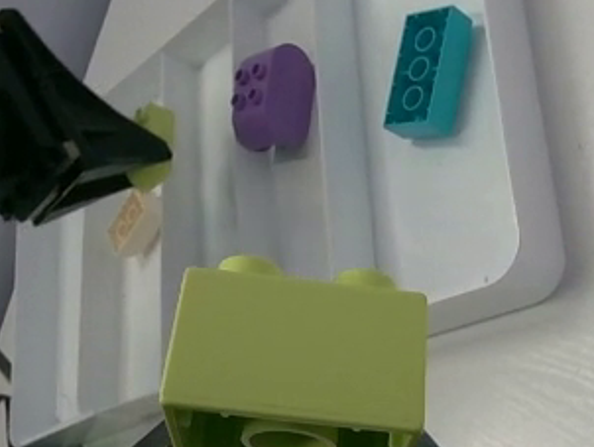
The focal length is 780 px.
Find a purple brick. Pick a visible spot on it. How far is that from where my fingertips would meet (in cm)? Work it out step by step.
Where the fingertips would meet: pixel (294, 423), depth ≈ 14.9 cm
Purple brick: pixel (274, 85), depth ≈ 46.7 cm
Forward = object depth − fingertip depth = 46.7 − 14.9 = 31.8 cm
Right of the fingertips ≈ -2.3 cm
Down from the fingertips ≈ -16.4 cm
Total distance = √(forward² + right² + down²) = √(31.8² + (-2.3)² + (-16.4)²) = 35.9 cm
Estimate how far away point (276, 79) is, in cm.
46.8
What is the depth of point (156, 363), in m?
0.568
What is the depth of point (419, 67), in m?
0.410
